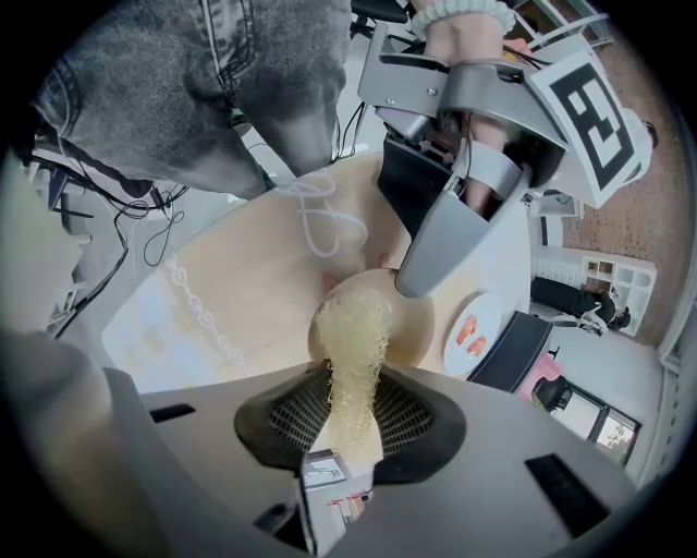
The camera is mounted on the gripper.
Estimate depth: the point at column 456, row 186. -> 7.4 cm
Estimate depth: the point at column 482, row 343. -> 24.8 cm
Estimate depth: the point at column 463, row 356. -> 24.2 cm
